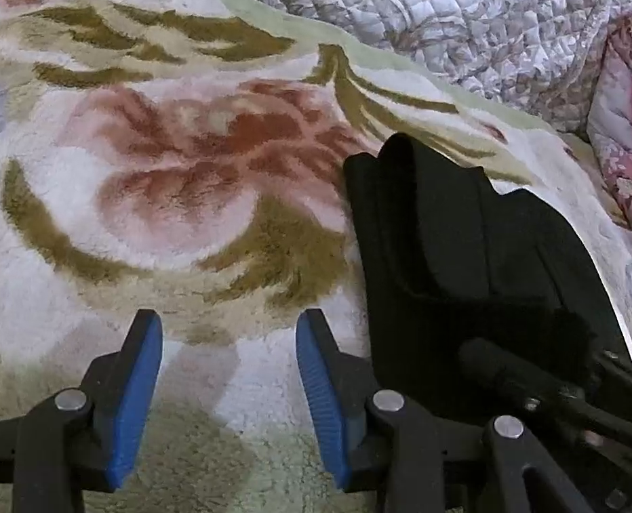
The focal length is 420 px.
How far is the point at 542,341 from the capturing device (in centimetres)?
16.4

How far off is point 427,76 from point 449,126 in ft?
0.339

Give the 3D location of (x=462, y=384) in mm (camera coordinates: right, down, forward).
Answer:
(59, 51, 153)

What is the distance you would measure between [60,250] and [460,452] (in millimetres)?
154

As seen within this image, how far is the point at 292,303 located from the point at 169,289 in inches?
2.02

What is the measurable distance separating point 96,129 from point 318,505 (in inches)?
8.07

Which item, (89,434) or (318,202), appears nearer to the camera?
(89,434)

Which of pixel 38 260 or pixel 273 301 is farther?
pixel 273 301

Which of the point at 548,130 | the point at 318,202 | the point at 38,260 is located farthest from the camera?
the point at 548,130

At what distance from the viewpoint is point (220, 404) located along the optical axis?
13.6cm

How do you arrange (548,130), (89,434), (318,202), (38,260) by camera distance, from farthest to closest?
(548,130)
(318,202)
(38,260)
(89,434)

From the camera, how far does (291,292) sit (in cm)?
17.9

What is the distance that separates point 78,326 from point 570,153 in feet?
1.929

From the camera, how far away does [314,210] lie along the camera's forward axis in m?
0.215

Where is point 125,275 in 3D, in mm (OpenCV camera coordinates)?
(-75, 9, 152)

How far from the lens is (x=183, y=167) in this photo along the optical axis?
21.5 centimetres

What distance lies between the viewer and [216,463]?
12.2 centimetres

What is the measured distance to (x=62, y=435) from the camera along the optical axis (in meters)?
0.063

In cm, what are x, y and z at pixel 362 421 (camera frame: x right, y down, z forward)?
(1.0, 3.3, 8.0)

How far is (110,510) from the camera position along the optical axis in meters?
0.098

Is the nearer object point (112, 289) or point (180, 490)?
point (180, 490)

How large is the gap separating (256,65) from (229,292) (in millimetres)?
231

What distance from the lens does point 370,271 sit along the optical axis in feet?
0.647
